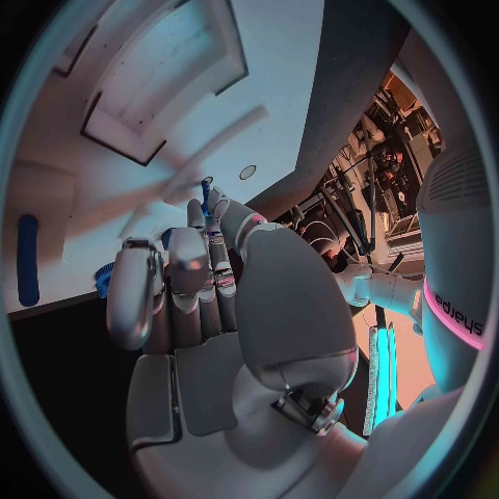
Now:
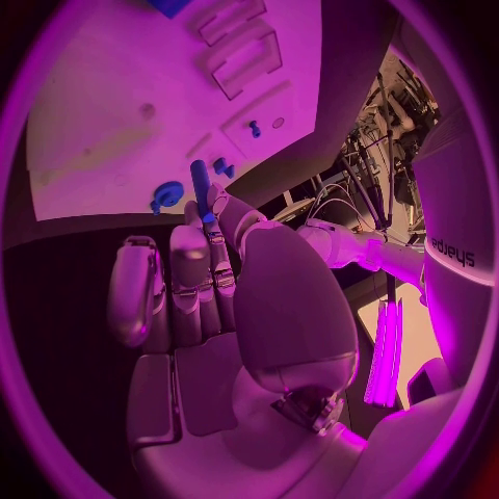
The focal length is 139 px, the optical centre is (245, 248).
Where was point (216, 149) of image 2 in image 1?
[161, 222]
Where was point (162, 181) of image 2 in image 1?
[102, 267]
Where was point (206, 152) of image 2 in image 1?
[147, 228]
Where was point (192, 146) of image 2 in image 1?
[124, 227]
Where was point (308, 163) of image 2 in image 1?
[286, 200]
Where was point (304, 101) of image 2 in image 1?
[285, 137]
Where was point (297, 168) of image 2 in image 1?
[274, 208]
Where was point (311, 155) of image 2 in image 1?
[289, 192]
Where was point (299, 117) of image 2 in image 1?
[278, 159]
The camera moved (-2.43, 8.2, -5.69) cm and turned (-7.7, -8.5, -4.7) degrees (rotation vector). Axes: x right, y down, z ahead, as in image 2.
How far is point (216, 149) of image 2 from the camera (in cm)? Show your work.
In image 1: (161, 222)
Lens distortion: too large to triangulate
Depth by eye ≈ 20.8 cm
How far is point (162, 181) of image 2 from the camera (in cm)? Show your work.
In image 1: (102, 267)
Lens distortion: too large to triangulate
Depth by eye ≈ 21.2 cm
